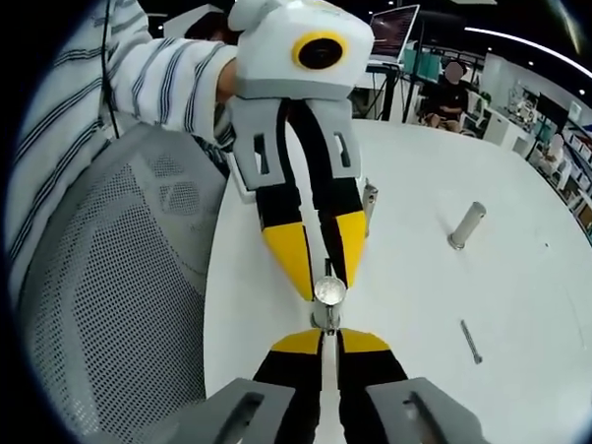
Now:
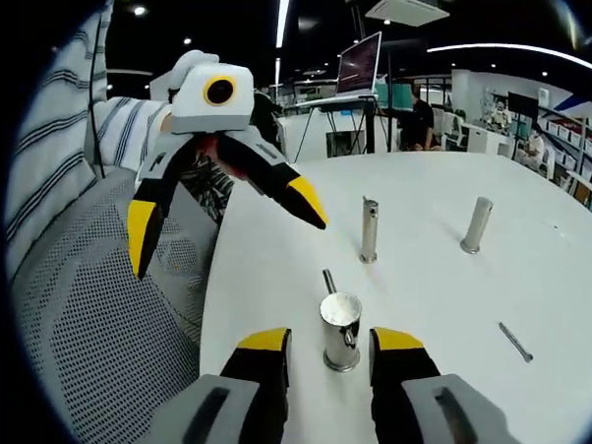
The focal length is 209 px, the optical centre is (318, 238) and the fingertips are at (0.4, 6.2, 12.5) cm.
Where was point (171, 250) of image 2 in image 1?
[173, 194]
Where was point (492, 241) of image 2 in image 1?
[479, 241]
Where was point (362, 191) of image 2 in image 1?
[368, 165]
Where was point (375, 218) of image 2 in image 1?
[372, 203]
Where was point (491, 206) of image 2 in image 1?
[483, 213]
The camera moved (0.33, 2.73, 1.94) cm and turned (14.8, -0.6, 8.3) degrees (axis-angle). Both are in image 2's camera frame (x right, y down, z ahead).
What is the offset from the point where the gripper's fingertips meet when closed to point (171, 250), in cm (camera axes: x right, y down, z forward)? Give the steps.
Match in image 1: (173, 194)
Lens distortion: too large to triangulate
Depth by eye ≈ 20.6 cm
Right of the camera ≈ -17.7 cm
Down from the camera ≈ 1.4 cm
From the fingertips = (right, down, depth) − fingertips = (-17.7, 1.4, 20.6) − (0.4, 6.2, 12.5) = (-18.1, -4.8, 8.1) cm
Would the fingertips close on that exact spot? no
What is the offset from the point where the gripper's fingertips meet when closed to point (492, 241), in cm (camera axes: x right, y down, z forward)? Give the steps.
Match in image 1: (479, 241)
Lens distortion: too large to triangulate
Depth by eye ≈ 20.7 cm
Right of the camera ≈ 23.1 cm
Down from the camera ≈ 0.4 cm
From the fingertips = (right, down, depth) − fingertips = (23.1, 0.4, 20.7) − (0.4, 6.2, 12.5) = (22.7, -5.8, 8.2) cm
Would the fingertips close on that exact spot? no
